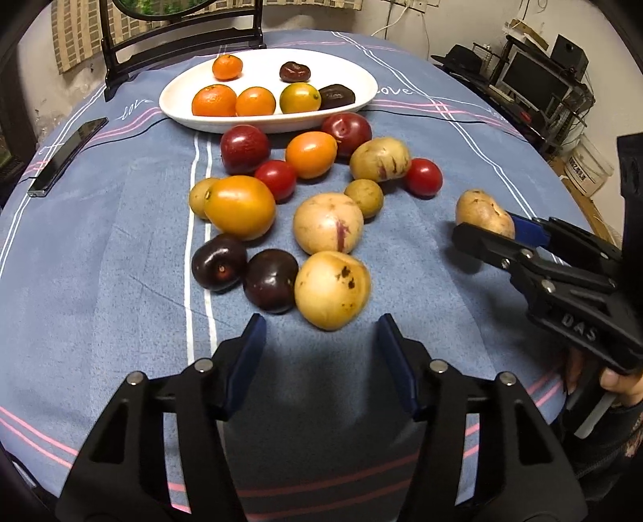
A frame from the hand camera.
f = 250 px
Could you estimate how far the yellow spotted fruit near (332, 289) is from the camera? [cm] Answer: ~10.2 cm
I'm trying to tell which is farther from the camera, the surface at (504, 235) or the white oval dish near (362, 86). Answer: the white oval dish near (362, 86)
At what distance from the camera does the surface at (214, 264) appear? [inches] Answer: ~4.5 in
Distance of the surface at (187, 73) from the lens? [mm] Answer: ~228 mm
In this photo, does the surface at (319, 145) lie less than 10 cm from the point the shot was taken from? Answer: no
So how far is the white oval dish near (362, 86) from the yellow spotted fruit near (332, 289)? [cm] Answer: ~26.4 cm
